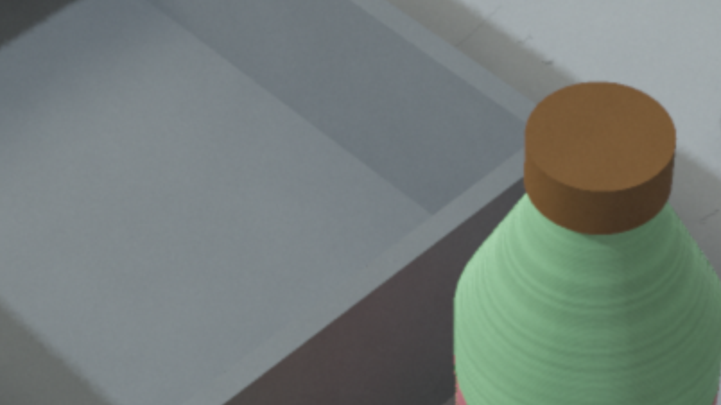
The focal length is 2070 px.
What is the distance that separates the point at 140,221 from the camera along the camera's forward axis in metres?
0.64

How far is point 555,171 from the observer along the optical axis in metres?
0.40

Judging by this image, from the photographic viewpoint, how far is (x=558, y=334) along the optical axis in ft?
1.39

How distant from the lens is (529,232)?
0.42m

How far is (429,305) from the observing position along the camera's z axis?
551 millimetres

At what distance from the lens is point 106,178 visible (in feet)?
2.13
